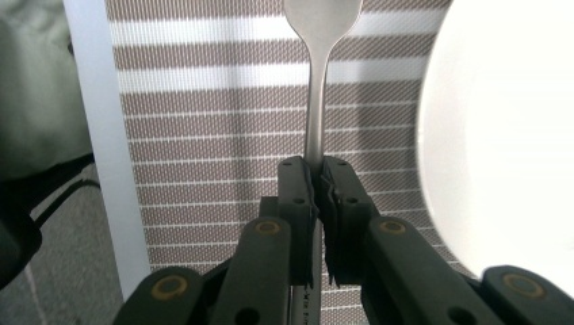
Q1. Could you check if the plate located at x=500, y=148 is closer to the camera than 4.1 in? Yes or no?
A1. no

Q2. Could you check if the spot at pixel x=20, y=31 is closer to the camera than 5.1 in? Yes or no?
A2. no

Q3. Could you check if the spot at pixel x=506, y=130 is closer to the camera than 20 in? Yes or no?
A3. yes

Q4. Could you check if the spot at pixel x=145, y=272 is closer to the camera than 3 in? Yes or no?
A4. no

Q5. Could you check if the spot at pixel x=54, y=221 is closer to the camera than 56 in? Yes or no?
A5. yes

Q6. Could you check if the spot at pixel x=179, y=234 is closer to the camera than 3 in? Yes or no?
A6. no

